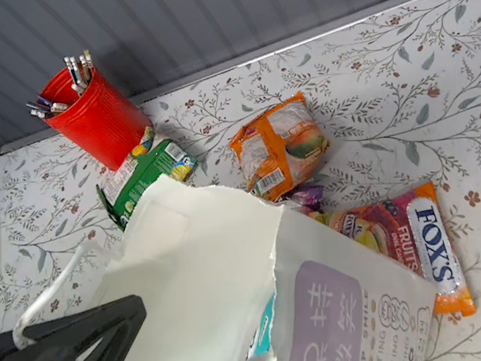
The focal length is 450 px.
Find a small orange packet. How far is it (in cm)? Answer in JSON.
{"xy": [281, 143], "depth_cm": 60.5}
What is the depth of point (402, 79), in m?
0.637
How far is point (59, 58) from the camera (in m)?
0.822
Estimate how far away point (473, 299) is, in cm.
46.0
